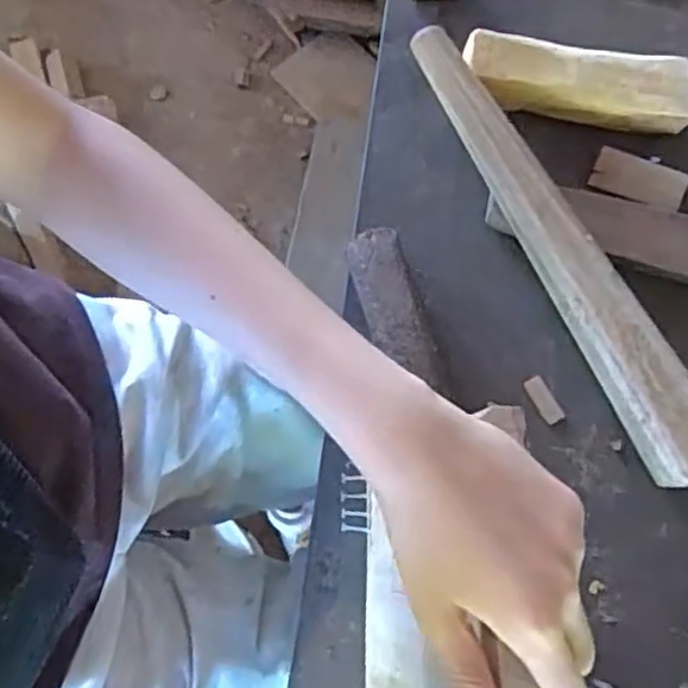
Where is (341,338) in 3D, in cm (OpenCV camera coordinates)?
(-0.1, -0.3, 33.6)

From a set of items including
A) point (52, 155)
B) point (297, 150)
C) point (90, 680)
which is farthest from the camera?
point (297, 150)

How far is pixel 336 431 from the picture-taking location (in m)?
0.320

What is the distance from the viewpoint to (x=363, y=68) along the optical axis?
1402 millimetres

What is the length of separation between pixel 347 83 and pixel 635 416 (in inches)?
42.32

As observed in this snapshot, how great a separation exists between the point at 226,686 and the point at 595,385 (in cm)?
32.9

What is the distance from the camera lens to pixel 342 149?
4.499 feet

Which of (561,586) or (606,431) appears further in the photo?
(606,431)

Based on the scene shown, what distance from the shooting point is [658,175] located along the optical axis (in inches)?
22.09

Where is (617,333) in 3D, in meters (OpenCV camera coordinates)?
(0.182, -0.008, 0.499)

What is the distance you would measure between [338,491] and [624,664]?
0.690ft

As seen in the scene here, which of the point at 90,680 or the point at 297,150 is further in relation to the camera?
the point at 297,150

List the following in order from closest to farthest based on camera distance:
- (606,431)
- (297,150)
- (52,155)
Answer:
(52,155) → (606,431) → (297,150)

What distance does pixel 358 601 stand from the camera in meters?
0.478

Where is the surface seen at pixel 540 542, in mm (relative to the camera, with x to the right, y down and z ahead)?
(78, 78, 303)

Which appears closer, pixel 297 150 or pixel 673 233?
pixel 673 233

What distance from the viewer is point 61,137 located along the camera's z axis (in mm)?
355

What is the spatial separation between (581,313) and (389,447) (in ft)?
0.814

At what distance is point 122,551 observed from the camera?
1.650 feet

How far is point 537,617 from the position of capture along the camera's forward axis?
0.295m

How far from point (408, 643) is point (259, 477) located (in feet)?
0.868

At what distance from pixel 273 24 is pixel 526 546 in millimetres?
1346

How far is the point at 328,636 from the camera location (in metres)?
0.476
